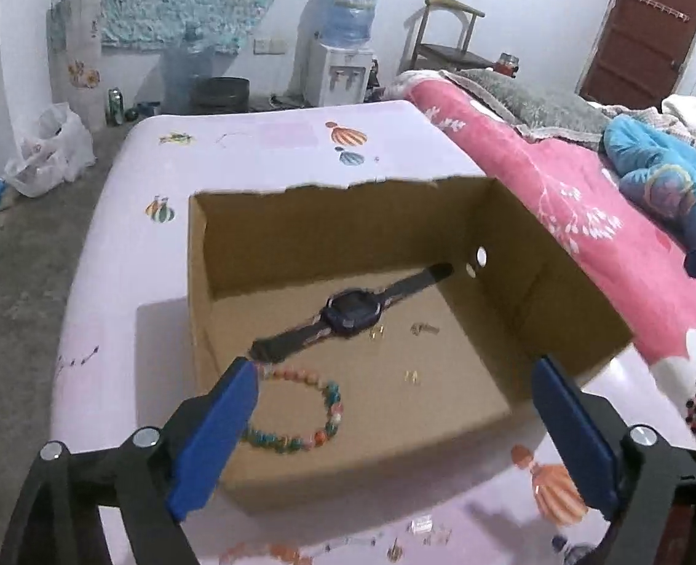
Query: which of the surface at (626, 75) and the dark wristwatch located at (350, 309) does the camera see from farther away
Result: surface at (626, 75)
Query: How much is the distance from the surface at (211, 172) to the dark wristwatch located at (350, 309) in cm? Round it. Just the number.
Result: 30
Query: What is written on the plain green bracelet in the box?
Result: The bracelet isn't plain green; it is made of beads in several colours, and no writing can be seen on it.
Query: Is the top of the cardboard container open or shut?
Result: It is open.
Query: Which is nearer in depth, the pink balloon-print bed sheet located at (104, 239) or the cardboard box located at (553, 300)?
Result: cardboard box
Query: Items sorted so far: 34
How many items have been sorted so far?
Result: 34 items
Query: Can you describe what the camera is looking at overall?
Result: A cardboard box holding a watch, a beaded bracelet and a few small gold-coloured pieces sits on a pale surface printed with hot-air balloons. Behind it are a bed with pink bedding, a water dispenser, a wooden chair and a brown door. Two gripper fingers with blue pads show at the lower edges.
